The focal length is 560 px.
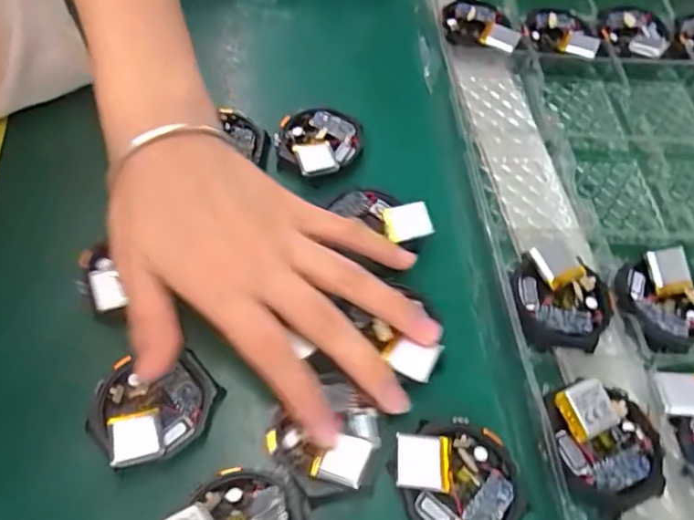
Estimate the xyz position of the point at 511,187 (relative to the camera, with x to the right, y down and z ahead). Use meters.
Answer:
(0.095, -0.042, 0.328)

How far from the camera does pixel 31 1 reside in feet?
0.939

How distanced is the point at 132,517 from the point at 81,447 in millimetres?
45

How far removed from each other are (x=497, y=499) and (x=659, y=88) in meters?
0.314

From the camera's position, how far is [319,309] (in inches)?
9.60

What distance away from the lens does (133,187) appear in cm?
24.8

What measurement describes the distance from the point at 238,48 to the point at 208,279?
0.923ft

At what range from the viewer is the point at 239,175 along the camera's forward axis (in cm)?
26.4

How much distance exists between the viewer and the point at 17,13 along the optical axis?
28.9 centimetres

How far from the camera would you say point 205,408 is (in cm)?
24.0

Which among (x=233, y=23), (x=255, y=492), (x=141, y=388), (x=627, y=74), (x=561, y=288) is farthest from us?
(x=233, y=23)

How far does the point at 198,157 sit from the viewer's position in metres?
0.258

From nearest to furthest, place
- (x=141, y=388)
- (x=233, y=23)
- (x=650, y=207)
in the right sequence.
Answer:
1. (x=141, y=388)
2. (x=650, y=207)
3. (x=233, y=23)

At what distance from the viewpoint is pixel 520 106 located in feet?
1.210

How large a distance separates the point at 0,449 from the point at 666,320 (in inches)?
13.24

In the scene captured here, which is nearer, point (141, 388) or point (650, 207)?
point (141, 388)

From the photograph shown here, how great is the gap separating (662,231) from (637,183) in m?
0.042

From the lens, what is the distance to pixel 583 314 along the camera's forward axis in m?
0.276

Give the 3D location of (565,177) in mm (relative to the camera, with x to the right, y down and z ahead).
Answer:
(130, -49, 339)

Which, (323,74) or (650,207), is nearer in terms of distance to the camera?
(650,207)

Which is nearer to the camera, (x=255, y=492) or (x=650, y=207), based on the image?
(x=255, y=492)

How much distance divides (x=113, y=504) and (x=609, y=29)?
17.28 inches

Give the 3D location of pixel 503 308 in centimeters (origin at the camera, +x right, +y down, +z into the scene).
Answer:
(7.8, 2.4, 28.3)
